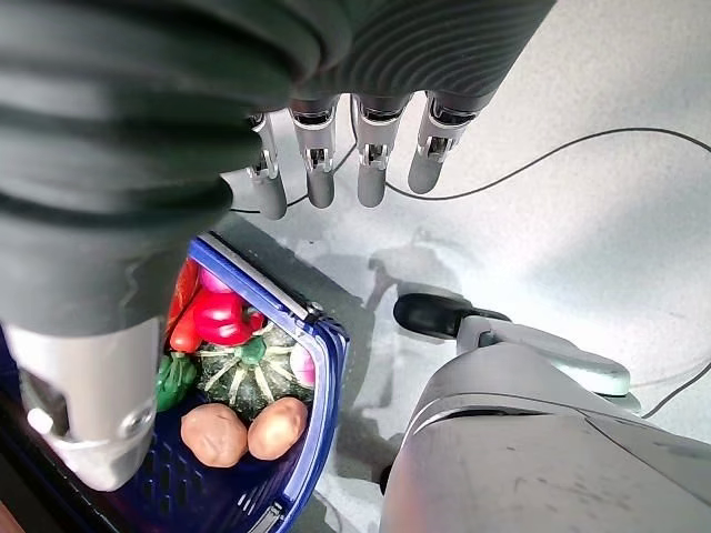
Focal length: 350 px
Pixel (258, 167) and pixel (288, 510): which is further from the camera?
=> pixel (288, 510)
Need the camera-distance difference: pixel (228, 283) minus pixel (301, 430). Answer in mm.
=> approximately -116 millimetres
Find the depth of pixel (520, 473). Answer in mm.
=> approximately 133 millimetres
